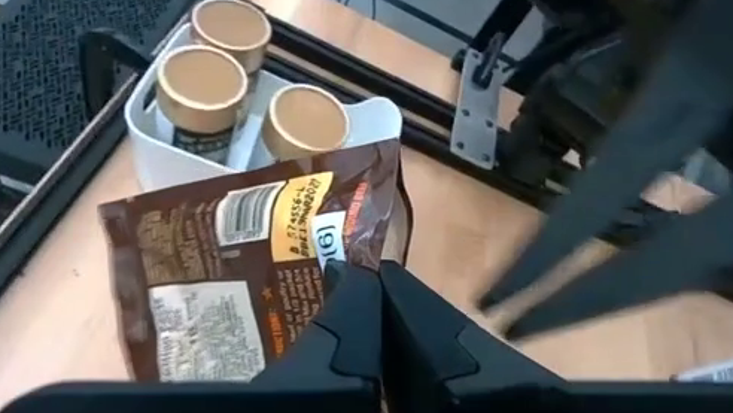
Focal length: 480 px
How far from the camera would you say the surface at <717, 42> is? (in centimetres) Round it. The surface at <717, 42> sits about 9 centimetres away.
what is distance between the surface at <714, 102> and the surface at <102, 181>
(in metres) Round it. Straight line: 0.38 metres.
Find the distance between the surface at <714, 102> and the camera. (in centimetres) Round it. Around 9 centimetres.
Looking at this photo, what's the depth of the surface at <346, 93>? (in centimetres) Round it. 50 centimetres from the camera.
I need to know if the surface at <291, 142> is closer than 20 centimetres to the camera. nope
